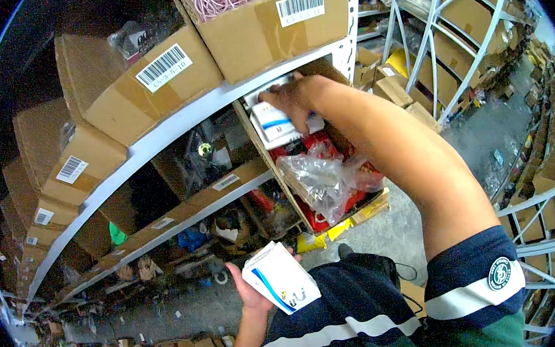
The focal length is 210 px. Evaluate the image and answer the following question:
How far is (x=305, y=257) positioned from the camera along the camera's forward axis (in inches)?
53.46

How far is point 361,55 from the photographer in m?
1.636

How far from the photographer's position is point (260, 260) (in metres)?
0.329

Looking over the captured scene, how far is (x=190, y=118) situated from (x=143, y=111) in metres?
0.077

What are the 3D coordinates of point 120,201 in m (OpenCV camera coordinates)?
(-0.409, 0.071, 0.415)

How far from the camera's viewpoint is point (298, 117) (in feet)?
1.185

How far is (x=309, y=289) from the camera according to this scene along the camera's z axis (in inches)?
13.14

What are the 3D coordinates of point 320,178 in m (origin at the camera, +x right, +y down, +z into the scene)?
(0.074, 0.008, 0.349)

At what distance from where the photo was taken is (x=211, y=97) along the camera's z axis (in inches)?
9.74

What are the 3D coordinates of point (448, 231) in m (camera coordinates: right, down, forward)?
(0.142, 0.047, 0.120)

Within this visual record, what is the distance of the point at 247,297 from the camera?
355mm

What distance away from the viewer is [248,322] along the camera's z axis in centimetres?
35.6

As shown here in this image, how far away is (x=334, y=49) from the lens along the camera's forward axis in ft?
0.846
